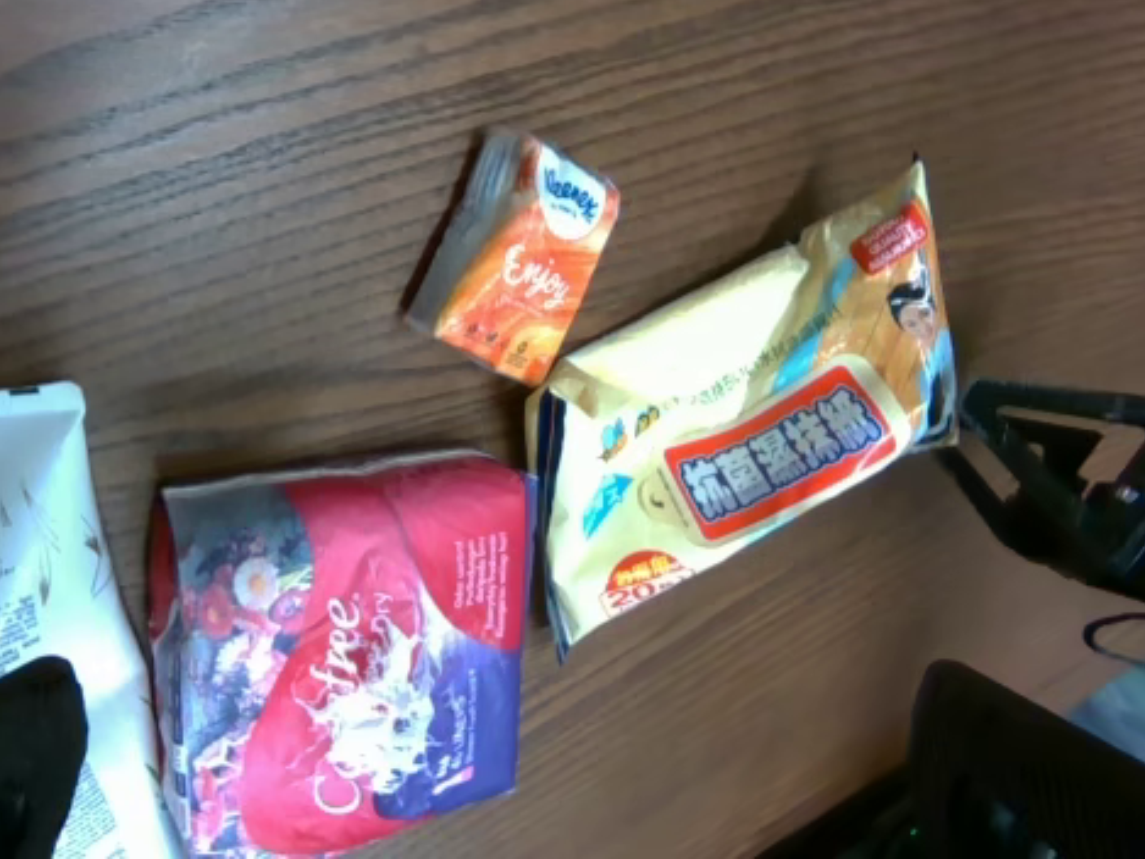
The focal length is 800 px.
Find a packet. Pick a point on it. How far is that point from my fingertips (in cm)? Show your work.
Where the fingertips would meet: pixel (475, 702), depth: about 9.5 cm
Packet: pixel (738, 406), depth: about 33.0 cm
Forward = object depth - fingertip depth = 33.0 - 9.5 = 23.5 cm
Right of the fingertips: about 10.7 cm
Down from the fingertips: about -4.0 cm
Straight-line distance = sqrt(forward^2 + right^2 + down^2) = sqrt(23.5^2 + 10.7^2 + (-4.0)^2) = 26.1 cm
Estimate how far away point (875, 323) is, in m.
0.323
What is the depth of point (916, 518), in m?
0.468
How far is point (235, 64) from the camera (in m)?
0.234
